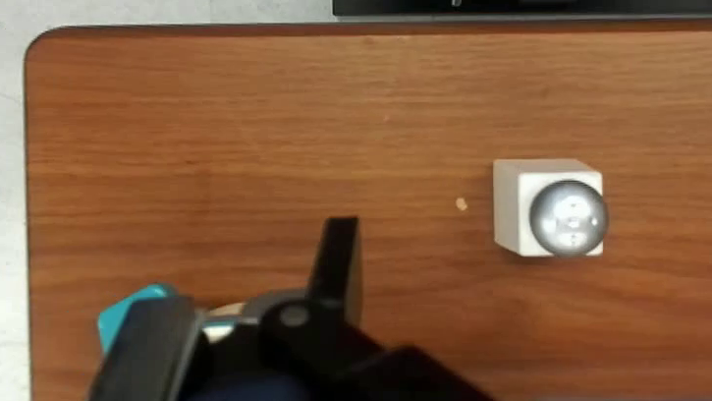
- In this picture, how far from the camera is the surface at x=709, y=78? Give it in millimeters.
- 292 millimeters
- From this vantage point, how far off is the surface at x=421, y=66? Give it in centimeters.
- 30.7 centimeters
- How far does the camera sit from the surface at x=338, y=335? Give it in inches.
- 4.4 inches
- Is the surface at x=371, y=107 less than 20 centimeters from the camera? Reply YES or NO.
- NO
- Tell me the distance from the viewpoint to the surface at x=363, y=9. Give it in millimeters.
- 1041 millimeters
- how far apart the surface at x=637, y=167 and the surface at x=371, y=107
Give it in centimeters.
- 11.8 centimeters
